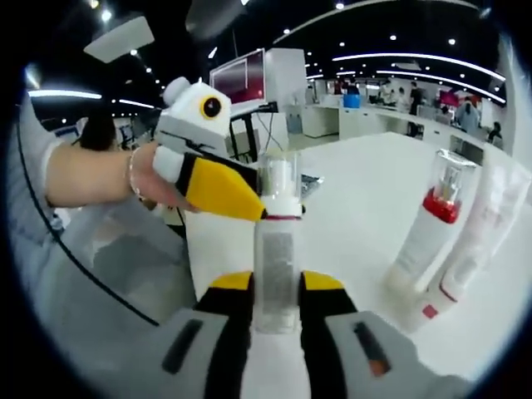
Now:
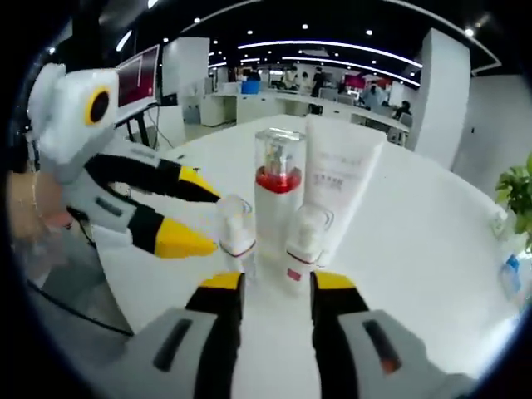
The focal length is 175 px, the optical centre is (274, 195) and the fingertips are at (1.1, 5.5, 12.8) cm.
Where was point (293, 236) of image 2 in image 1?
[454, 269]
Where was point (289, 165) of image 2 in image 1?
[458, 193]
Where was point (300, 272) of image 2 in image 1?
[439, 309]
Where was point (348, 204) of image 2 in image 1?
[497, 241]
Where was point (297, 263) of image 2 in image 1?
[443, 298]
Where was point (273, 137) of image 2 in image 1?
[449, 161]
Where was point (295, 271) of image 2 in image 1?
[435, 308]
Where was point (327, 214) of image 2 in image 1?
[484, 250]
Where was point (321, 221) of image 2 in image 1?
[480, 257]
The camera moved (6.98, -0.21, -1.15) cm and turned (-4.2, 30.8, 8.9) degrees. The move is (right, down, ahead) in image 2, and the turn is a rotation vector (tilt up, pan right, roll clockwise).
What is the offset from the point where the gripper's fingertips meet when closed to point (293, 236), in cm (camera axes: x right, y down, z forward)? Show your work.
Same point in image 1: (454, 269)
Lens distortion: too large to triangulate
Depth ~ 14.2 cm
Right of the camera = (x - centre x) * depth / focal length = (293 - 274) * 14.2 / 175 = 1.5 cm
Down from the camera = (y - centre y) * depth / focal length = (236 - 195) * 14.2 / 175 = 3.3 cm
Offset = (right, down, depth) - fingertips = (1.5, 3.3, 14.2) - (1.1, 5.5, 12.8) = (0.4, -2.2, 1.4) cm
Between the fingers? no
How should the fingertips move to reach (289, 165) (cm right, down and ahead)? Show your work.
Same point in image 1: (458, 193)
Lens distortion: too large to triangulate
Depth ~ 14.9 cm
Right of the camera = (x - centre x) * depth / focal length = (289 - 274) * 14.9 / 175 = 1.3 cm
Down from the camera = (y - centre y) * depth / focal length = (165 - 195) * 14.9 / 175 = -2.6 cm
Offset = (right, down, depth) - fingertips = (1.3, -2.6, 14.9) - (1.1, 5.5, 12.8) = (0.2, -8.1, 2.1) cm
Between the fingers? no
